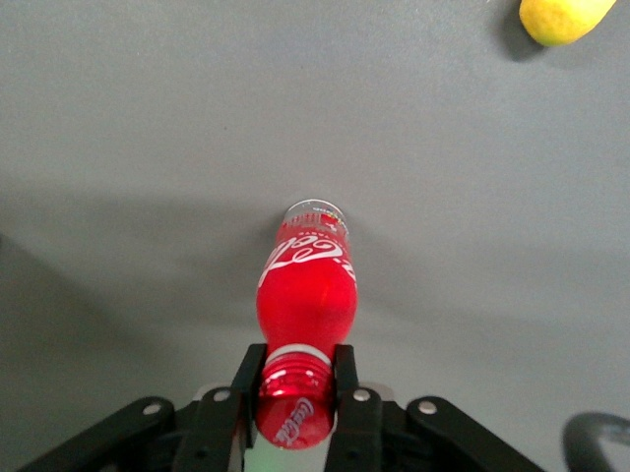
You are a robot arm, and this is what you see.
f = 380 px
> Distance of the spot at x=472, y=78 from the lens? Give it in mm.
260 mm
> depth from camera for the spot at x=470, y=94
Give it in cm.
26.3 cm
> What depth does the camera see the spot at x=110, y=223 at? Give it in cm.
29.0 cm
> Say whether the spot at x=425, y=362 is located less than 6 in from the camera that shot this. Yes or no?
no
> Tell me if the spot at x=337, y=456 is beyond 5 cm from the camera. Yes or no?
yes
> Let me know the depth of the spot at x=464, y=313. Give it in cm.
32.4 cm
